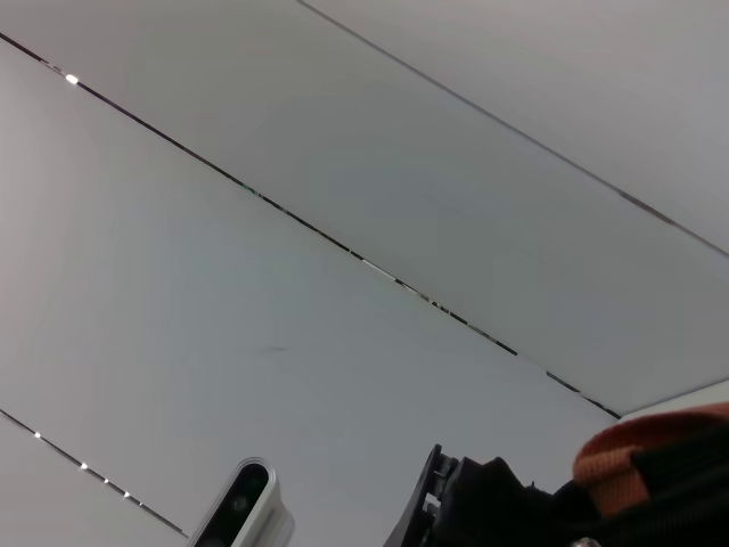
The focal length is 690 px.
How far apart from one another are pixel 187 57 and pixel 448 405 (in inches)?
20.79

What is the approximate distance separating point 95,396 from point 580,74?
0.67 m

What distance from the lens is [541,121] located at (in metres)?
0.55

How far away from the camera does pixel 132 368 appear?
34.20 inches

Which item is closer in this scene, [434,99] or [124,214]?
[434,99]

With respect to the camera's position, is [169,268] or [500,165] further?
[169,268]

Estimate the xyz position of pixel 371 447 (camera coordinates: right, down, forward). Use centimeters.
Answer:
(0.0, 21.9, 87.7)

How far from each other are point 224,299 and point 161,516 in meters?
0.27

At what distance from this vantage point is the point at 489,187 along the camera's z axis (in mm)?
656

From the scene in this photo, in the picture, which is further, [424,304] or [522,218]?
[424,304]

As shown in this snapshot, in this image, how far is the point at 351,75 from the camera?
629 mm

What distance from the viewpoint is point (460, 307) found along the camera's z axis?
0.91m

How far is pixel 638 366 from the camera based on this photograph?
786 millimetres

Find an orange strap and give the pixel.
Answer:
(617, 481)

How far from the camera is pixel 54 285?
888 mm

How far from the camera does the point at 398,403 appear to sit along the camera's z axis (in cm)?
89.7

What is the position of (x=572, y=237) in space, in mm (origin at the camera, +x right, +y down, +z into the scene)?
(189, -35, 652)

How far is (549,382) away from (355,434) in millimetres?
271
